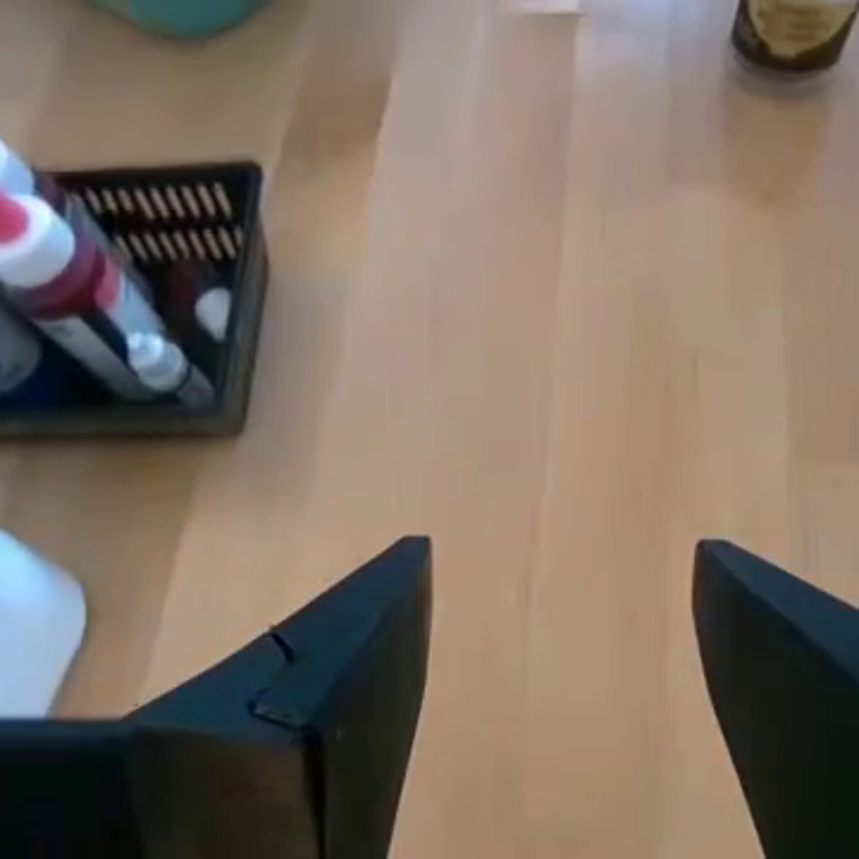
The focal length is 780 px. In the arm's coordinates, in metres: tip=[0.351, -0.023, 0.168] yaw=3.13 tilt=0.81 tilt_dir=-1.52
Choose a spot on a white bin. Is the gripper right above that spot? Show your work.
White bin: pixel (8, 612)
Going straight down, the gripper lands at: (551, 716)
Offset right in the image ≈ -0.171 m
Offset up in the image ≈ 0.026 m
Image right, in the arm's axes = (cos(yaw), sin(yaw)) = (cos(3.13), sin(3.13)) = (-1.000, 0.012)
Image up, in the arm's axes = (-sin(yaw), cos(yaw)) = (-0.012, -1.000)
Move = offset right * image right + offset up * image up = -0.171 * (-1.000, 0.012) + 0.026 * (-0.012, -1.000) = (0.171, -0.028) m
Target = tip + move = (0.351, -0.023) + (0.171, -0.028) = (0.522, -0.051) m
Distance to move = sqrt(0.171^2 + (-0.028)^2) = 0.173 m
Lined up (within 0.02 m)? 0.173 >= 0.02, so no
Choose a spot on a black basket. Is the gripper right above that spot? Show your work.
Black basket: pixel (177, 213)
Going straight down, the gripper lands at: (551, 716)
Offset right in the image ≈ -0.150 m
Offset up in the image ≈ 0.196 m
Image right, in the arm's axes = (cos(yaw), sin(yaw)) = (cos(3.13), sin(3.13)) = (-1.000, 0.012)
Image up, in the arm's axes = (-sin(yaw), cos(yaw)) = (-0.012, -1.000)
Move = offset right * image right + offset up * image up = -0.150 * (-1.000, 0.012) + 0.196 * (-0.012, -1.000) = (0.148, -0.198) m
Target = tip + move = (0.351, -0.023) + (0.148, -0.198) = (0.499, -0.221) m
Distance to move = sqrt(0.148^2 + (-0.198)^2) = 0.247 m
Lined up (within 0.02 m)? 0.247 >= 0.02, so no
